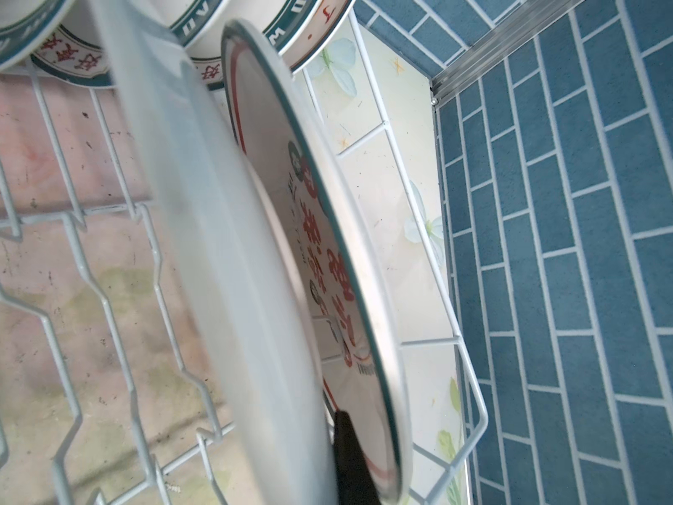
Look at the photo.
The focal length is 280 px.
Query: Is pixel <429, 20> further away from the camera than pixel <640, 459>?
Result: yes
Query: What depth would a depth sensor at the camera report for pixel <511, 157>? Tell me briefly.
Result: Approximately 17.6 inches.
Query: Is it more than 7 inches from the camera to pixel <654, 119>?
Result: yes
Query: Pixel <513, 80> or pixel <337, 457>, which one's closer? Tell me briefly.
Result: Pixel <337, 457>, it seems.
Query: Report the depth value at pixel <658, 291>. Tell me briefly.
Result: About 11.9 inches.
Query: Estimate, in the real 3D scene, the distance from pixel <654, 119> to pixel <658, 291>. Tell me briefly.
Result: It comes to 6.9 inches.
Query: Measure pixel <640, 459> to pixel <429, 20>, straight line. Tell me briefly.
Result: I get 22.5 inches.
